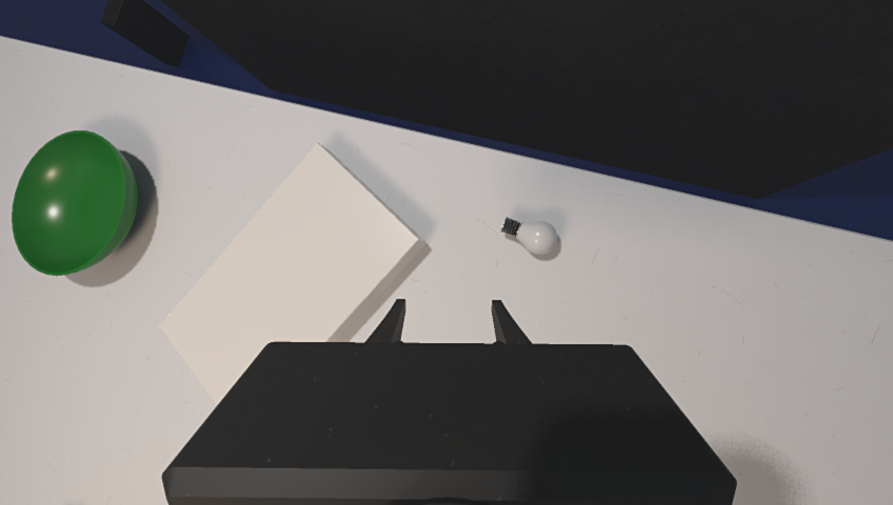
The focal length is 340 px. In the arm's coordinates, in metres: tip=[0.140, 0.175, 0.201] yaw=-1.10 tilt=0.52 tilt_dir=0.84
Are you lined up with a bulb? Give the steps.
Bulb: at (532, 235)
Where the gripper would land: (476, 298)
Error right in the picture ≈ 0.045 m
Error up in the picture ≈ 0.049 m
Picture right, in the arm's axes = (cos(yaw), sin(yaw)) = (cos(-1.10), sin(-1.10)) = (0.454, -0.891)
Picture up, in the arm's axes = (-sin(yaw), cos(yaw)) = (0.891, 0.454)
Move = error right × picture right + error up × picture up = 0.045 × (0.454, -0.891) + 0.049 × (0.891, 0.454) = (0.064, -0.018) m
New position = tip + move = (0.140, 0.175) + (0.064, -0.018) = (0.204, 0.157) m
Length of the move = √(0.064² + (-0.018)²) = 0.066 m
Lined up (within 0.02 m)? 0.066 ≥ 0.02, so no
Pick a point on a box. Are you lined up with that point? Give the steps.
Box: at (292, 273)
Where the gripper would land: (476, 298)
Error right in the picture ≈ -0.158 m
Error up in the picture ≈ 0.020 m
Picture right, in the arm's axes = (cos(yaw), sin(yaw)) = (cos(-1.10), sin(-1.10)) = (0.454, -0.891)
Picture up, in the arm's axes = (-sin(yaw), cos(yaw)) = (0.891, 0.454)
Move = error right × picture right + error up × picture up = -0.158 × (0.454, -0.891) + 0.020 × (0.891, 0.454) = (-0.054, 0.150) m
New position = tip + move = (0.140, 0.175) + (-0.054, 0.150) = (0.086, 0.325) m
Length of the move = √((-0.054)² + 0.150²) = 0.159 m
Lined up (within 0.02 m)? 0.159 ≥ 0.02, so no
